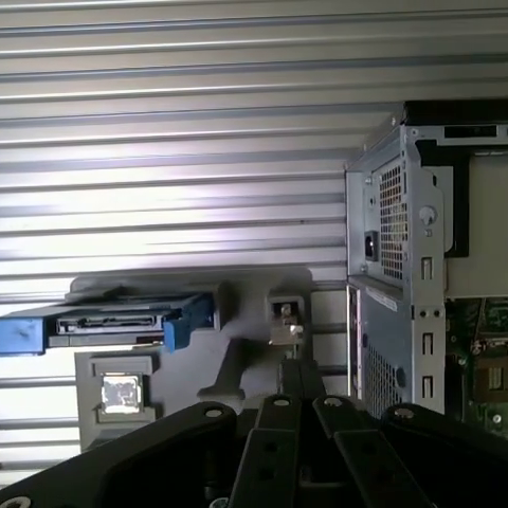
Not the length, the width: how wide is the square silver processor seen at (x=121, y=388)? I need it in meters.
0.035
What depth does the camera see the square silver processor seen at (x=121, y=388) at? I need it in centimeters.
36.6
